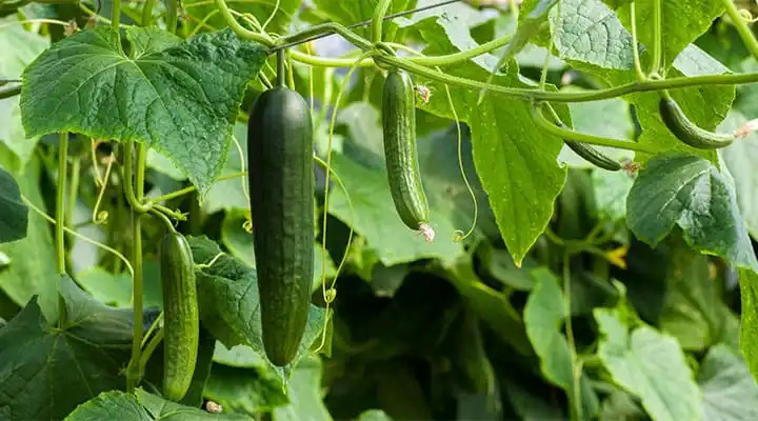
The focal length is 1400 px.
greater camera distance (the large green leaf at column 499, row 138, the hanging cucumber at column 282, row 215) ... The large green leaf
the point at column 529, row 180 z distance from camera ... 123.8 cm
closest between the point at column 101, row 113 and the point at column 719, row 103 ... The point at column 101, row 113
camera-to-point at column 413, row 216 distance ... 102.7 cm
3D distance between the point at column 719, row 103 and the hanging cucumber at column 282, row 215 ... 41.3 cm
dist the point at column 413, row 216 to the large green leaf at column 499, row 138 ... 23.4 cm
